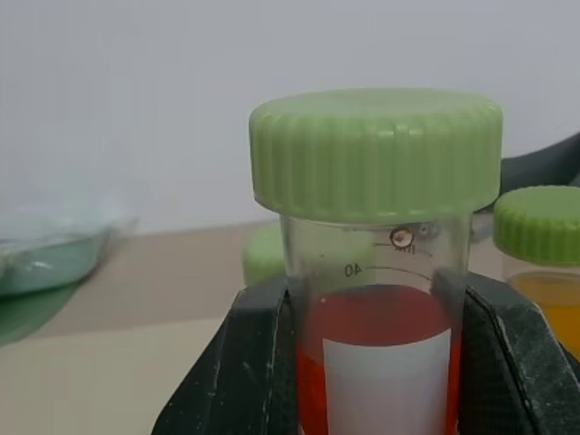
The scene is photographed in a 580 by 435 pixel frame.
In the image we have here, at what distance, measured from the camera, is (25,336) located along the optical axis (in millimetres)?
390

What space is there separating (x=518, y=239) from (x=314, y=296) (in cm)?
8.8

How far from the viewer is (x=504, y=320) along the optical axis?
72 mm

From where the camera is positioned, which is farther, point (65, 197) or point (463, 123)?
point (65, 197)

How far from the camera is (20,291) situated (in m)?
0.443

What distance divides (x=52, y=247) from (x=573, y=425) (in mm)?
455

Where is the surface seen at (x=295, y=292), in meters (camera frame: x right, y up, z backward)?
(0.001, -0.011, -0.081)

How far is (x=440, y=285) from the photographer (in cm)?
7.4

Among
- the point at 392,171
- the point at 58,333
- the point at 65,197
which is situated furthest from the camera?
the point at 65,197

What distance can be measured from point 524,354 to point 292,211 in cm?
3.3

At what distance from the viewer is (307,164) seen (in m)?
0.067

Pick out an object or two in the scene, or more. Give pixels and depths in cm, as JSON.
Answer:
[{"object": "red-liquid tube", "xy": [381, 367], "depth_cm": 7.4}]

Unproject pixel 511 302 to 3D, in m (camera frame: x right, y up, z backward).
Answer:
(0.030, -0.012, -0.076)

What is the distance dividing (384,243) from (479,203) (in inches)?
0.50

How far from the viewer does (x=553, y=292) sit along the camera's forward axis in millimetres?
147

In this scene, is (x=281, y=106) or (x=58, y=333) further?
(x=58, y=333)

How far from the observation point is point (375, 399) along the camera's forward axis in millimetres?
76

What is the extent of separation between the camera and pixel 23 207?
1.780ft
